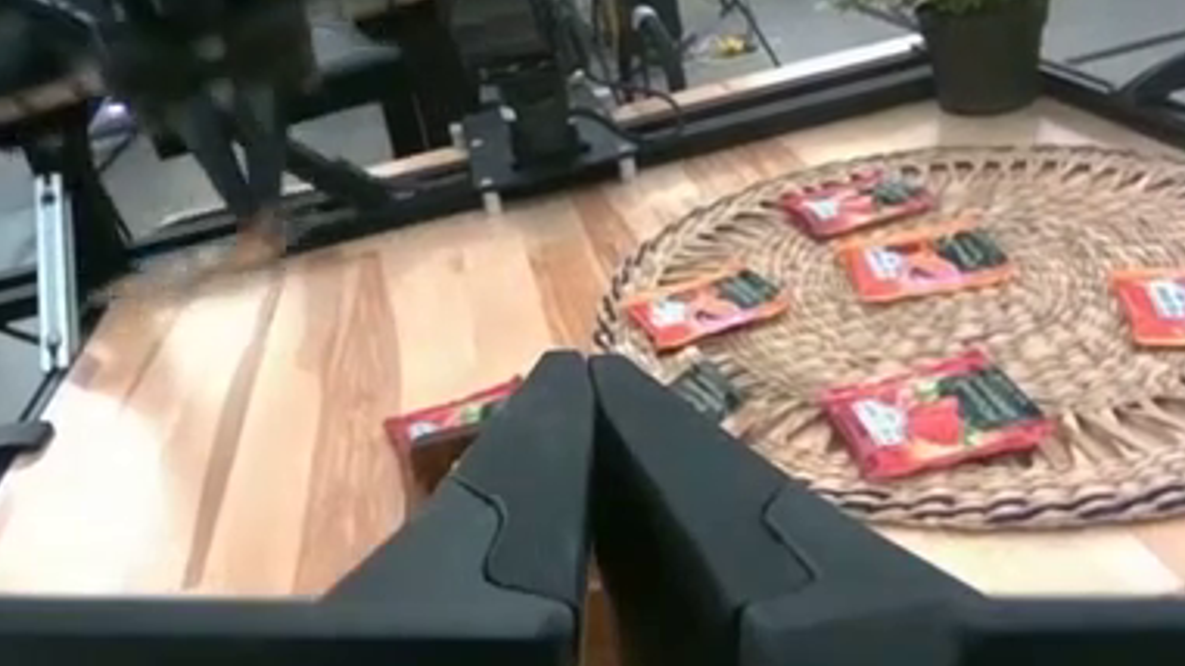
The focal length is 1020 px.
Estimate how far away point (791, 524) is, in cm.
6.8
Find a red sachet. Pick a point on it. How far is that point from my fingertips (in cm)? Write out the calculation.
Where the fingertips would meet: at (589, 386), depth: about 10.9 cm
Red sachet: at (937, 415), depth: about 41.0 cm
Ahead = object depth - fingertip depth = 41.0 - 10.9 = 30.1 cm
Right of the fingertips: about 17.1 cm
Down from the fingertips: about 6.3 cm
Total distance = sqrt(ahead^2 + right^2 + down^2) = sqrt(30.1^2 + 17.1^2 + 6.3^2) = 35.2 cm
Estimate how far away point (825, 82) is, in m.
0.825
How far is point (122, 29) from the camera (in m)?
0.342
